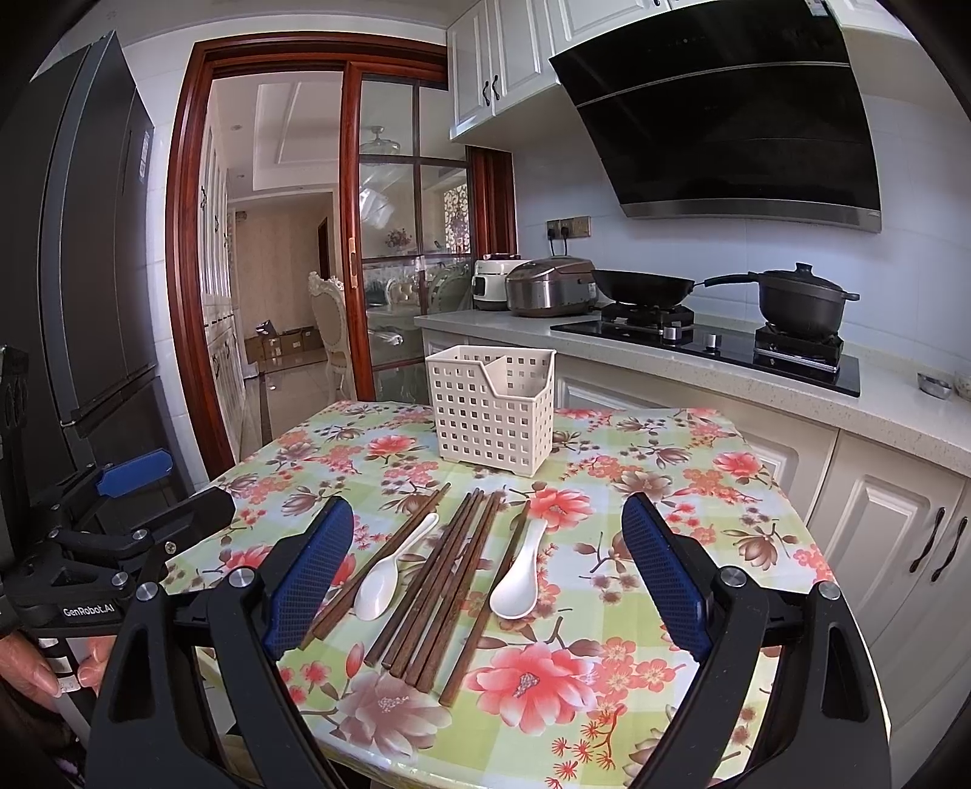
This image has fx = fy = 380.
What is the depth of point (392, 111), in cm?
136.7
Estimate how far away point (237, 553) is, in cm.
32.0
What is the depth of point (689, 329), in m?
0.96
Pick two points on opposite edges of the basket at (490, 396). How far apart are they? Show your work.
Real size ≈ 16.3 cm
Opposite edges: (486, 466), (491, 347)
Apparent size = √((491 − 486)² + (466 − 347)²) = 119 px
